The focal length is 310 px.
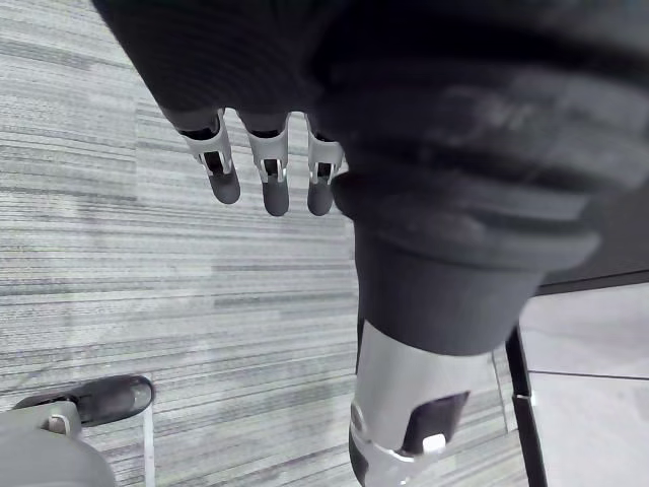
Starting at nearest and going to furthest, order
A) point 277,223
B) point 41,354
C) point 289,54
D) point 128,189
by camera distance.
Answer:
point 289,54 < point 41,354 < point 128,189 < point 277,223

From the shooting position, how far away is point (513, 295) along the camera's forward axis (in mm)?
62

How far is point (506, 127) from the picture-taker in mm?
51

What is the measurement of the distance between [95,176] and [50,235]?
0.416 ft

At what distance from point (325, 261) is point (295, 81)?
0.666 m

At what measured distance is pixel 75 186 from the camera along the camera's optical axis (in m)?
0.536

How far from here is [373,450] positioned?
0.095 metres

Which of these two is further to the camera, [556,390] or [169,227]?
[556,390]

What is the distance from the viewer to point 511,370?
0.972 m

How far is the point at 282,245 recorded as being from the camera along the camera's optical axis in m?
0.689

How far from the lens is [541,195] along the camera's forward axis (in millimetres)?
50

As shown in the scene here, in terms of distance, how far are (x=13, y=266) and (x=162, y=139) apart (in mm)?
328

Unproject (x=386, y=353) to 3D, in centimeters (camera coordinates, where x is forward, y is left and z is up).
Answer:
(7.8, -1.4, -2.6)

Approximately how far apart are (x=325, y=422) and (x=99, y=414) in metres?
0.412

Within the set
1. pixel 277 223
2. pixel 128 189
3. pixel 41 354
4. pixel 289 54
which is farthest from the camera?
pixel 277 223

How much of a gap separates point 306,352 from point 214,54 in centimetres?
65.8

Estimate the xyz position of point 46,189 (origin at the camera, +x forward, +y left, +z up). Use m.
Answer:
(0.516, 0.486, 0.106)

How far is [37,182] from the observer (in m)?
0.511

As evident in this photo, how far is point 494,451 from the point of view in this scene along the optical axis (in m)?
0.870

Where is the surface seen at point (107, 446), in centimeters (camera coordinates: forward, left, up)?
(49.4, 36.7, -31.9)

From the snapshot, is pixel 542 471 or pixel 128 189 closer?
pixel 128 189

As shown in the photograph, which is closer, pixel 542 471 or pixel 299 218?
pixel 299 218

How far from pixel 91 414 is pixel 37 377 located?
0.326ft
